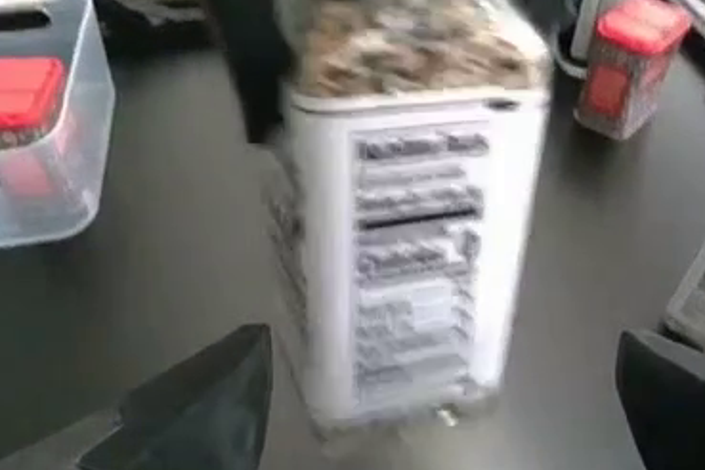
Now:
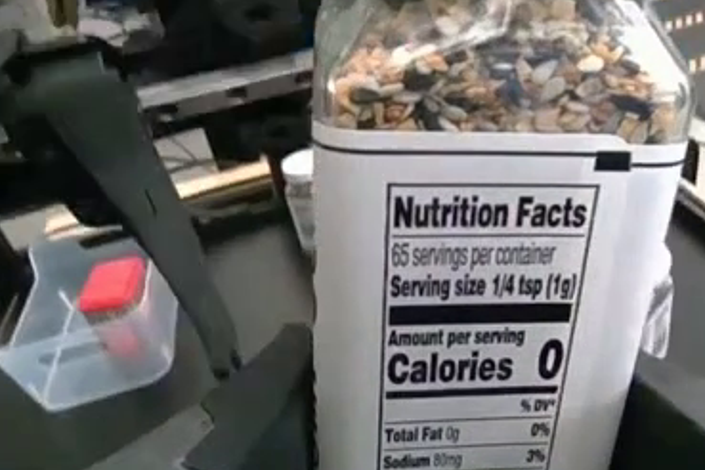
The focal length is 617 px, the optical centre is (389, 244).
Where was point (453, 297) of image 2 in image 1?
moved
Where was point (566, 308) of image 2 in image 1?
moved
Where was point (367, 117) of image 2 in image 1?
moved
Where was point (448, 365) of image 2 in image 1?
moved
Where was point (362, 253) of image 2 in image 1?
moved
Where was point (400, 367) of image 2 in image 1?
moved
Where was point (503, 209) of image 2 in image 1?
moved
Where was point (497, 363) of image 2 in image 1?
moved
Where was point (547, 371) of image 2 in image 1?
moved
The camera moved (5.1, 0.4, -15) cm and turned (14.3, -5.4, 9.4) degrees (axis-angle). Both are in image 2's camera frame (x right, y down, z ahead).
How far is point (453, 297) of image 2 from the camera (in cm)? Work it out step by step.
Match in image 1: it moved, so can't triangulate
Depth ≈ 7.4 cm
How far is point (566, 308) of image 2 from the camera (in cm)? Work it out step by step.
Match in image 1: it moved, so can't triangulate
Depth ≈ 7.5 cm
